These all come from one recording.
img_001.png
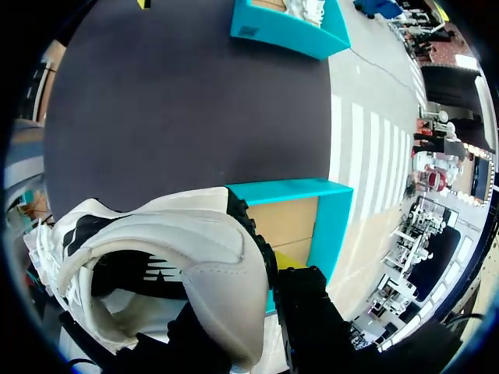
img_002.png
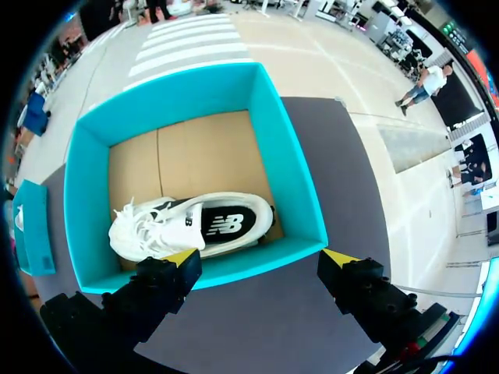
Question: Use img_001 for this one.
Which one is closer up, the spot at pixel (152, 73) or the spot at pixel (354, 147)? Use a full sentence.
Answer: Depth-wise, of the spot at pixel (152, 73) and the spot at pixel (354, 147), the nearer is the spot at pixel (152, 73).

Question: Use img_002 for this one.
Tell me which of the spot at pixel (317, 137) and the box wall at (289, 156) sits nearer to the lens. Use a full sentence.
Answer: Comparing the spot at pixel (317, 137) with the box wall at (289, 156), the nearer to the camera is the box wall at (289, 156).

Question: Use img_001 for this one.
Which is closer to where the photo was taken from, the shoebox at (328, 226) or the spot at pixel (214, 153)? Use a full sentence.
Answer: Looking at the shoebox at (328, 226) and the spot at pixel (214, 153), the camera sits closer to the spot at pixel (214, 153).

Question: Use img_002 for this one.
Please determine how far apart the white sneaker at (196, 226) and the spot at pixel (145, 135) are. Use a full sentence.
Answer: The straight-line distance between the white sneaker at (196, 226) and the spot at pixel (145, 135) is 26.8 centimetres.

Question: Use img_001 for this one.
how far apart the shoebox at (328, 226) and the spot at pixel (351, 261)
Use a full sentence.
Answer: Measured point to point, the shoebox at (328, 226) and the spot at pixel (351, 261) are 256.8 centimetres apart.

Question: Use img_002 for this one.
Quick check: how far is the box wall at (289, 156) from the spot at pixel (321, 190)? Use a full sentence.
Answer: A string stretched from the box wall at (289, 156) to the spot at pixel (321, 190) would measure 16.7 centimetres.

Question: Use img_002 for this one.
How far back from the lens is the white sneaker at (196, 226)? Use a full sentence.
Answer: The depth of the white sneaker at (196, 226) is 17.5 centimetres.

